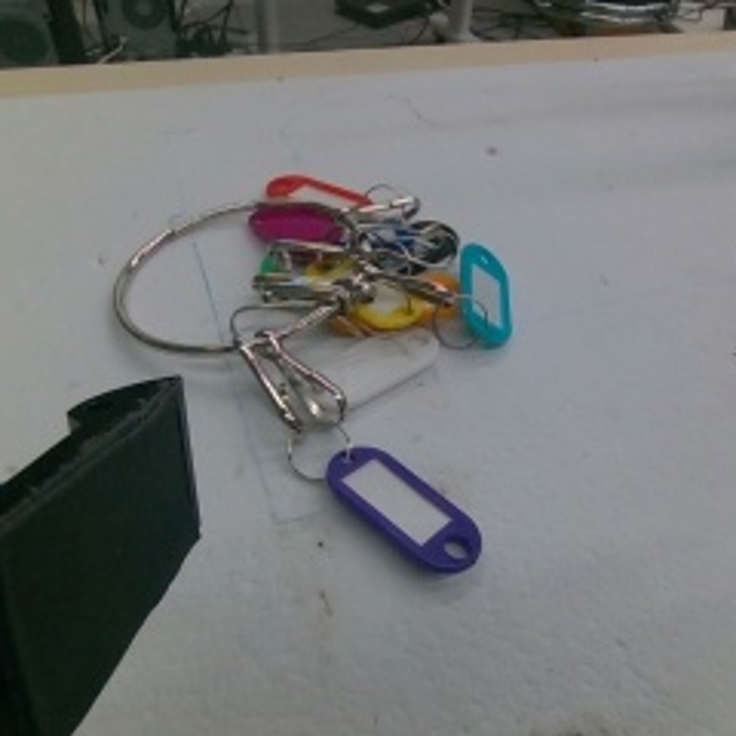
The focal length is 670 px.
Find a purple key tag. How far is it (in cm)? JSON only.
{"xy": [433, 532], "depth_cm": 17.6}
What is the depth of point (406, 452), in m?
0.196
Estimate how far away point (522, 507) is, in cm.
18.7
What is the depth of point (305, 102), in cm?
33.9
